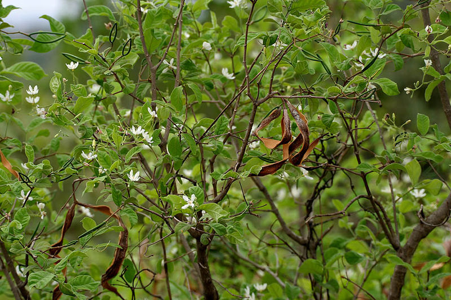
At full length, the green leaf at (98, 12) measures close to 36 millimetres.
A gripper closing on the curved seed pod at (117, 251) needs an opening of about 13 millimetres.
